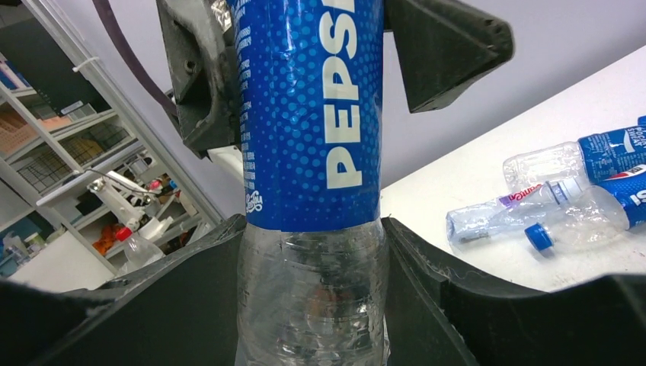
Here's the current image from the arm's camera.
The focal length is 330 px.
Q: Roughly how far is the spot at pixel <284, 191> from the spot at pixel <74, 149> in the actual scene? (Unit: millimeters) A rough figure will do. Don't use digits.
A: two thousand nine hundred forty-four millimetres
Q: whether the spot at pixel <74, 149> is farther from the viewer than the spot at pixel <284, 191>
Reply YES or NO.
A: YES
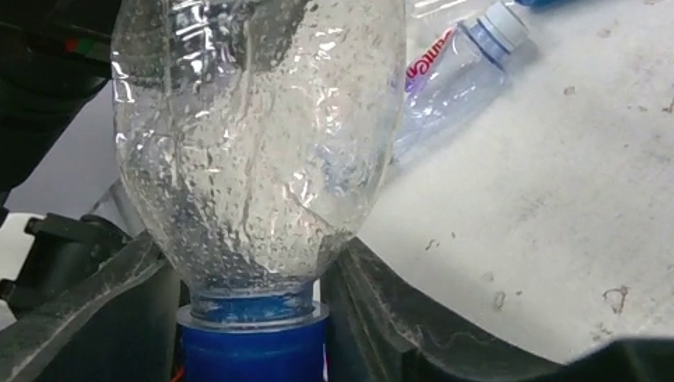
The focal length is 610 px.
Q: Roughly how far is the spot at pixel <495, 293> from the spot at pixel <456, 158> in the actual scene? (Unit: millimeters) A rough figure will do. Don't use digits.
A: one hundred six millimetres
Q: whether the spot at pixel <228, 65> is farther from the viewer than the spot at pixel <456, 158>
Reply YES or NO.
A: NO
